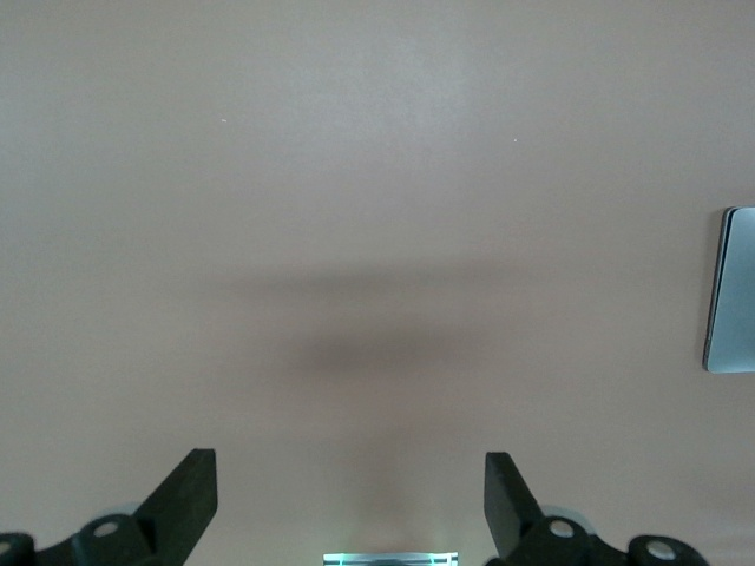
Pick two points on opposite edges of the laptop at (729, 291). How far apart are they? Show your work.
Actual size ≈ 21.1 cm
Endpoints: (729, 208), (729, 373)
Apparent size = 373 - 208 = 165 px
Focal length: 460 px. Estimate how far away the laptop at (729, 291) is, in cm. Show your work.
Depth = focal length × actual size / apparent size = 460 × 21.1 / 165 = 58.8 cm
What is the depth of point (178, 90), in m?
0.51
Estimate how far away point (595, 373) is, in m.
0.59
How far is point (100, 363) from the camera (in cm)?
58.6
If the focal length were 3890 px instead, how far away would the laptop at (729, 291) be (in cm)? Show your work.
Depth = focal length × actual size / apparent size = 3890 × 21.1 / 165 = 497.4 cm
